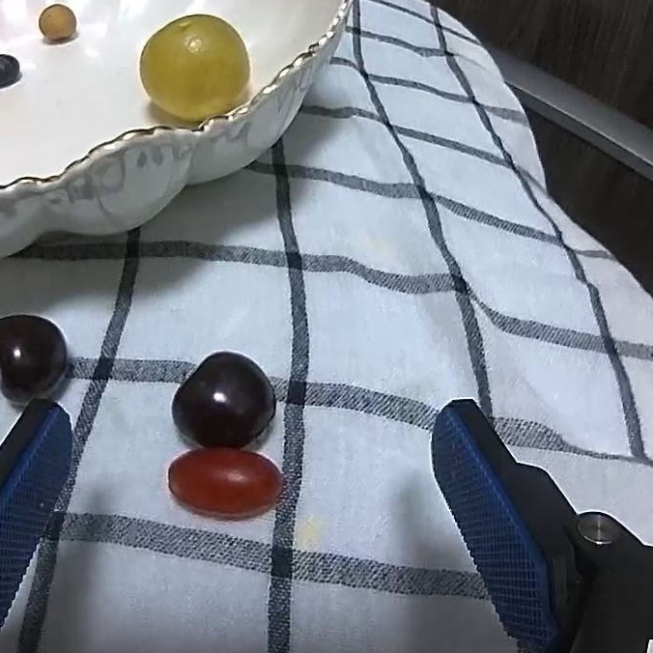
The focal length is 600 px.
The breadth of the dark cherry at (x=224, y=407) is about 1 in.
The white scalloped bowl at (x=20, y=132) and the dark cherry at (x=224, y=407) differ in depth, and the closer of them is the dark cherry.
